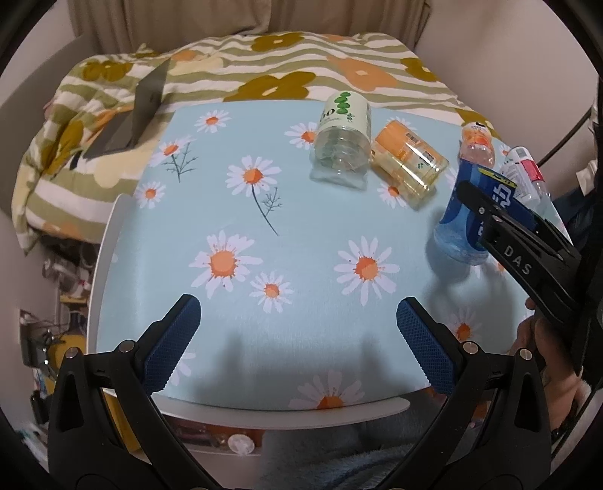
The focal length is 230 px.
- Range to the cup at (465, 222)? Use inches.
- 6.3 in
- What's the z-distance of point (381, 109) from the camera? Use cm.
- 33.2 cm
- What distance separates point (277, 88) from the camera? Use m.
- 0.635 m
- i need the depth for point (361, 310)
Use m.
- 0.192 m
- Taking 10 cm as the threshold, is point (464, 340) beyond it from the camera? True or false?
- true
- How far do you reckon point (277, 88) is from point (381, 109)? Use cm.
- 44.5 cm
